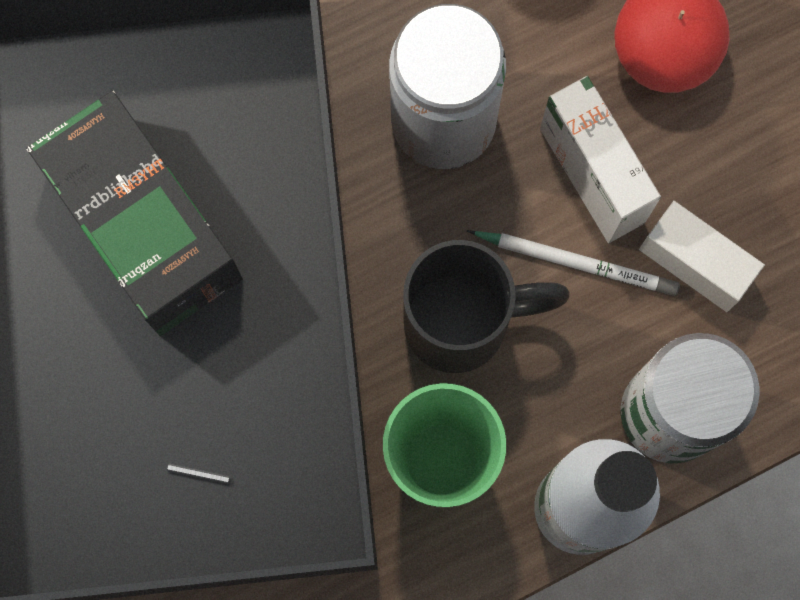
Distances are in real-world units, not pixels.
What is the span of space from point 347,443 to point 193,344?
0.391ft

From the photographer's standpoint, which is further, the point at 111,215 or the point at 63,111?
the point at 63,111

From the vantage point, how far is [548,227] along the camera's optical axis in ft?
3.67

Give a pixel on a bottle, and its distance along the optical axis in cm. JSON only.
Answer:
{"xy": [597, 498], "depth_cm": 88.0}

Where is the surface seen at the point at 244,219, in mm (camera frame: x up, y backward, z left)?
(53, -1116, 102)

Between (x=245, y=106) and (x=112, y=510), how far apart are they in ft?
0.92

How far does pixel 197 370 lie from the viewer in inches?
43.23

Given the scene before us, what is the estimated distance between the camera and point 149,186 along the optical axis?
105.2cm

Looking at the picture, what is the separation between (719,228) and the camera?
111.6cm

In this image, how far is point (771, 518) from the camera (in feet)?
5.98

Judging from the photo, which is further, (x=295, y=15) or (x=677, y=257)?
(x=295, y=15)

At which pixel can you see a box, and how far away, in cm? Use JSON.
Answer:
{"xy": [598, 159], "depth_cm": 104.8}

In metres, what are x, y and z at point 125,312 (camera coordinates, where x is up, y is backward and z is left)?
(-0.008, -1.105, 0.179)

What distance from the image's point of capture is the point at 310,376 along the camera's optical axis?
1.10m

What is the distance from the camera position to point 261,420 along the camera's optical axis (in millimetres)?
1092

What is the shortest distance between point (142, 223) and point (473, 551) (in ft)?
0.96

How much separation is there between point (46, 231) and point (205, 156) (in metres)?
0.12

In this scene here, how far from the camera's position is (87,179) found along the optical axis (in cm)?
105.3
